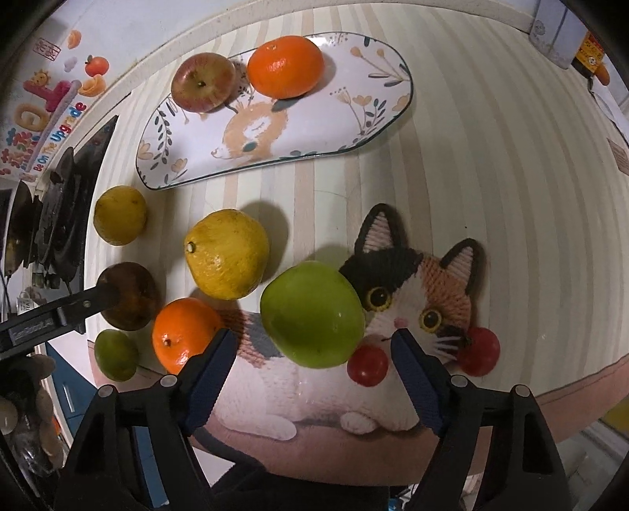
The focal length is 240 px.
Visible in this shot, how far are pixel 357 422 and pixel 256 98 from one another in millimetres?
293

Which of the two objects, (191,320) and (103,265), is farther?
(103,265)

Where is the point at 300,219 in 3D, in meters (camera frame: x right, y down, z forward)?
(-0.009, -0.035, 0.174)

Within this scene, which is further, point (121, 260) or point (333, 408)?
point (121, 260)

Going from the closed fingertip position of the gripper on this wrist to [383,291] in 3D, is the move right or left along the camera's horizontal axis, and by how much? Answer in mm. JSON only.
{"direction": "right", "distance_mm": 46}

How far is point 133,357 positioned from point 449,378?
276mm

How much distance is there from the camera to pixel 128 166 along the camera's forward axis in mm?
244

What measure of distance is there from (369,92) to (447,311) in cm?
17.9

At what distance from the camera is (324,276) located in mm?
127

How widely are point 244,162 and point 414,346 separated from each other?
0.529 feet

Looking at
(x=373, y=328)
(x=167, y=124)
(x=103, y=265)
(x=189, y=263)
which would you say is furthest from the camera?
(x=103, y=265)

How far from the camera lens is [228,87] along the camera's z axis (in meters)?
0.168

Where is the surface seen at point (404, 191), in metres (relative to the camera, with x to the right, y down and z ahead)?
(0.065, -0.054, 0.157)

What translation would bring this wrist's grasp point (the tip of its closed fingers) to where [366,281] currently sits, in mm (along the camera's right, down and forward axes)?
(35, -27, 31)

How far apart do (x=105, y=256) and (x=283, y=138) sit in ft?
0.931

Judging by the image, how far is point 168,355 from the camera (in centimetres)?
14.0

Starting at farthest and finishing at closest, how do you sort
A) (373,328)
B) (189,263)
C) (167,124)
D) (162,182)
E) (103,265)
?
(103,265), (167,124), (162,182), (373,328), (189,263)

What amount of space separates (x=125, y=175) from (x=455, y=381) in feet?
1.289

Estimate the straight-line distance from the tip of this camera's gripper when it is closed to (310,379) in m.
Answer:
0.056

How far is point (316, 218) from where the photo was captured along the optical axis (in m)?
0.172

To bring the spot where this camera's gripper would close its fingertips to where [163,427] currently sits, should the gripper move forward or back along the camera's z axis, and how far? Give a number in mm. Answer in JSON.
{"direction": "back", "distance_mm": 81}

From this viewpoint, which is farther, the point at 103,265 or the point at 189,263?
the point at 103,265

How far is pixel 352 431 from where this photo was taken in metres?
0.153

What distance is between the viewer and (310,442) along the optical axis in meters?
0.160

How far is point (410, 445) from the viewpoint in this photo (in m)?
0.140

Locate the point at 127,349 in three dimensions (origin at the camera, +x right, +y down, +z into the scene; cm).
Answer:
(-19.5, 8.6, 19.0)

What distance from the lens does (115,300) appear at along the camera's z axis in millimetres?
158
